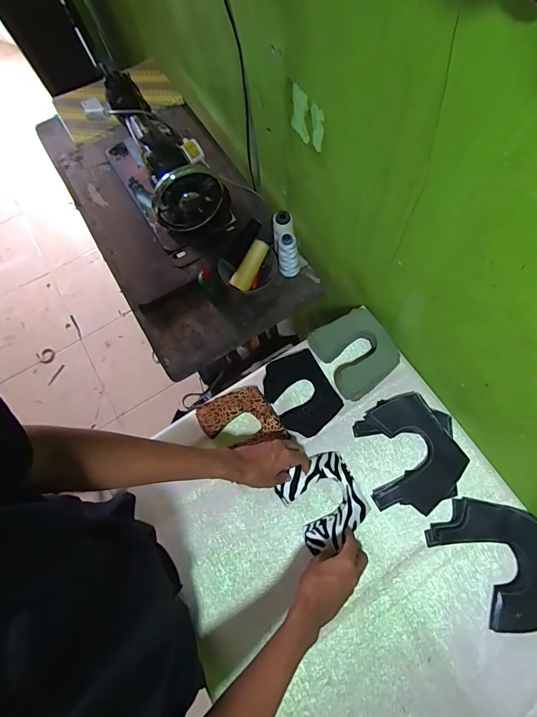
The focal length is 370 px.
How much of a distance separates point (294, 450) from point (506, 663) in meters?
0.46

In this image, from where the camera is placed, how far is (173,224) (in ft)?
2.46

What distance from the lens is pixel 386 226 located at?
1.840 feet

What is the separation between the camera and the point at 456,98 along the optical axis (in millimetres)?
319

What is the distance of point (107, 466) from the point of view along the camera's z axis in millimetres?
461

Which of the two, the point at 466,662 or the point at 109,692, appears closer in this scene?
the point at 109,692

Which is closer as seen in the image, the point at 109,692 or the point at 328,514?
the point at 109,692

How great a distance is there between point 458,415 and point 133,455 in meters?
0.54

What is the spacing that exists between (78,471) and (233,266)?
0.49 m

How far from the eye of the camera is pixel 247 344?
4.865 feet

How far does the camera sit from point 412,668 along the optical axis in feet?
1.92

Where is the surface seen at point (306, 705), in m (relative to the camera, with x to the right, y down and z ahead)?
(0.061, 0.536, 0.588)

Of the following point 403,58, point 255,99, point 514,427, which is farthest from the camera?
point 255,99

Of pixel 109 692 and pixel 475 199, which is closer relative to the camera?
pixel 109 692

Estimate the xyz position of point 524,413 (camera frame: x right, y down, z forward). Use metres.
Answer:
(0.356, 0.075, 0.492)

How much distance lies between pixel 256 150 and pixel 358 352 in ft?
1.68

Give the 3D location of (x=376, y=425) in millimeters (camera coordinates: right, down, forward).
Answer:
(208, 126, 697)

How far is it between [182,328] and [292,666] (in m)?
0.61

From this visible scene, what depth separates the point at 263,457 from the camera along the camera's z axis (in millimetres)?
589

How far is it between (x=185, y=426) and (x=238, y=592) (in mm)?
299

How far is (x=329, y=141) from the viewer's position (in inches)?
22.41

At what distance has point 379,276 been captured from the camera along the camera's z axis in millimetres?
672

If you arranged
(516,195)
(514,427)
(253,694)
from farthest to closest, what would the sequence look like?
(514,427)
(253,694)
(516,195)
